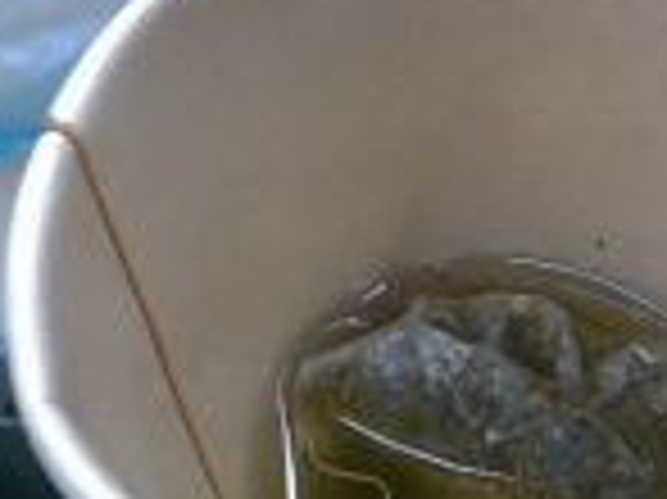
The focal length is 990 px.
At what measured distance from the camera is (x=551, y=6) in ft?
0.343

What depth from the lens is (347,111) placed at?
4.38 inches

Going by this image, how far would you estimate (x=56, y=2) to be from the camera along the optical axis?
0.843ft

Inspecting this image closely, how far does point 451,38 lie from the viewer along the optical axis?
10.9 centimetres

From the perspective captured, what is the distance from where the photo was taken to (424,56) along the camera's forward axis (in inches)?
4.35

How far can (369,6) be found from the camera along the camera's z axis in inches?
3.97

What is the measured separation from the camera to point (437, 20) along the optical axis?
0.106 meters
